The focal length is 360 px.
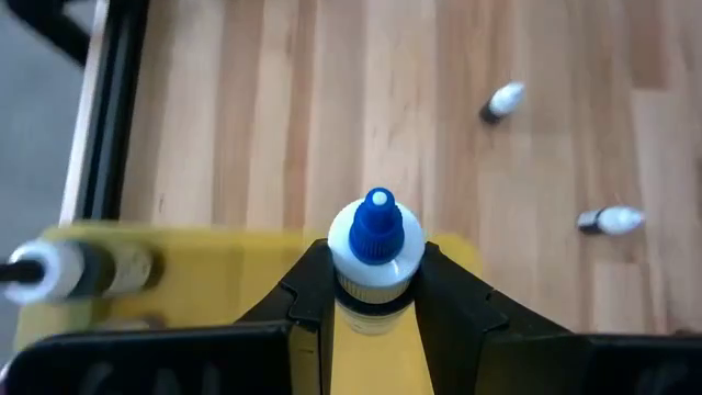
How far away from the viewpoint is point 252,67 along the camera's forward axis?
0.955 feet

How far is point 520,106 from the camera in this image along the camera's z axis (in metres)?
0.290

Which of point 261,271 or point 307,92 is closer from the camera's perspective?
point 261,271

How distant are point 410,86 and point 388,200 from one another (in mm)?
234

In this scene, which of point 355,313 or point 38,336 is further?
point 38,336

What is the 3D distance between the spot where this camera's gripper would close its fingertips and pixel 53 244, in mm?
167

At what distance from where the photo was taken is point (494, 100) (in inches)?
10.18

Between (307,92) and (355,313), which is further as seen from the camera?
(307,92)

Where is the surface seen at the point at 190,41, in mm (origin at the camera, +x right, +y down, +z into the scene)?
(-137, -133, 294)

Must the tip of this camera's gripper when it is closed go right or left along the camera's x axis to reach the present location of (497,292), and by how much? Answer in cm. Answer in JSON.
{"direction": "right", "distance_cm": 2.0}

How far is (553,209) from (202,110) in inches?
11.37

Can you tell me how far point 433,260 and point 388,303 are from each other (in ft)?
0.055

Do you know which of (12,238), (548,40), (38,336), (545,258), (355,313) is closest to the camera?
(355,313)

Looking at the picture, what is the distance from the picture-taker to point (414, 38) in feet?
0.978

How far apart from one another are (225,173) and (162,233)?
6.2cm

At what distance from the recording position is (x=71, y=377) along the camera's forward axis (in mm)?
36

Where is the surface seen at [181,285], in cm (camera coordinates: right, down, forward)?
(-12.7, 6.3, 26.1)

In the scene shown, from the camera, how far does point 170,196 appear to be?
10.71 inches

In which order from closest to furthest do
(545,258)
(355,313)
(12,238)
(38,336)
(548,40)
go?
(355,313) → (38,336) → (545,258) → (548,40) → (12,238)

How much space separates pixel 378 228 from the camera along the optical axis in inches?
3.23

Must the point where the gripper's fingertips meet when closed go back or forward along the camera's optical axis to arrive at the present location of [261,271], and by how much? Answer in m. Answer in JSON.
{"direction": "forward", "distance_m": 0.155}

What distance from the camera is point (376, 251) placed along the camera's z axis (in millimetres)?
86

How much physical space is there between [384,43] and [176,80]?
0.572ft

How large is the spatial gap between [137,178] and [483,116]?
0.908 ft

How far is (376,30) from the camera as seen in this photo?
29.9 cm

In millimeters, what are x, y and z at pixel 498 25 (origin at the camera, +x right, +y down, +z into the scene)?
(124, -150, 302)

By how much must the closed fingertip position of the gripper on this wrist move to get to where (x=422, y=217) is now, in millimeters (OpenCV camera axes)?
(43, -6, 164)
